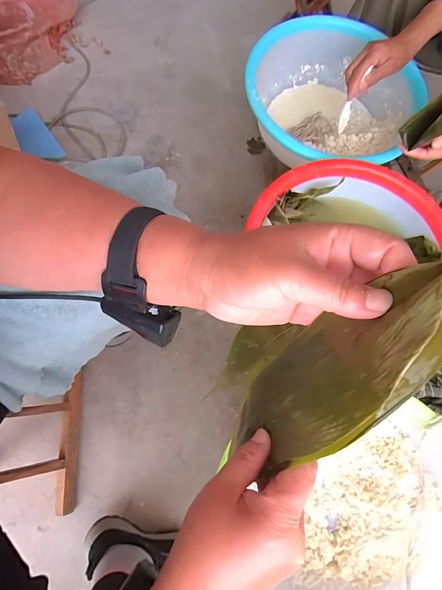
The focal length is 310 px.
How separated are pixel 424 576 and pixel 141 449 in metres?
0.553

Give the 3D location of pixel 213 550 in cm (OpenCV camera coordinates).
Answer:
(-0.5, 16.5, 20.1)

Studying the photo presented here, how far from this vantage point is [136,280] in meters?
0.230

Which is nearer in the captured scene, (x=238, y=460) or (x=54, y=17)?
(x=238, y=460)

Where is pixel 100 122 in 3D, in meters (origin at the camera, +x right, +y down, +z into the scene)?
(-0.409, -0.587, 1.065)

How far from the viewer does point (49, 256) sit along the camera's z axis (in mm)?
237

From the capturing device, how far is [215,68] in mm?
1126

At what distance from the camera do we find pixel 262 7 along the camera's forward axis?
0.936 meters

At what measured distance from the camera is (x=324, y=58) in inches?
28.14

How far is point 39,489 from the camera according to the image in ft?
2.280

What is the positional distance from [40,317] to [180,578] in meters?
0.258

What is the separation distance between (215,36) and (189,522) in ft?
4.790

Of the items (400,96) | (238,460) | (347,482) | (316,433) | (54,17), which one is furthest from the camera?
(54,17)

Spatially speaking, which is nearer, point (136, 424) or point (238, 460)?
point (238, 460)

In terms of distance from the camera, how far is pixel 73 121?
41.94 inches

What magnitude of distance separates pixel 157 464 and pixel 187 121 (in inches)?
39.93

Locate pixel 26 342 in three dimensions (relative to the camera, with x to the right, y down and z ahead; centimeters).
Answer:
(-21.3, 5.2, 34.1)

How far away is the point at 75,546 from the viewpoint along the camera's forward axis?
2.130ft

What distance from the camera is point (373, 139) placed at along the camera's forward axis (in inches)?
24.63

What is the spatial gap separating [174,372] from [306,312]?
611 millimetres

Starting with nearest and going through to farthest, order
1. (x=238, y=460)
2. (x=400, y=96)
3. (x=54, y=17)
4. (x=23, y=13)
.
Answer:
(x=238, y=460), (x=400, y=96), (x=23, y=13), (x=54, y=17)

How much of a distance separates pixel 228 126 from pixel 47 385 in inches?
36.97
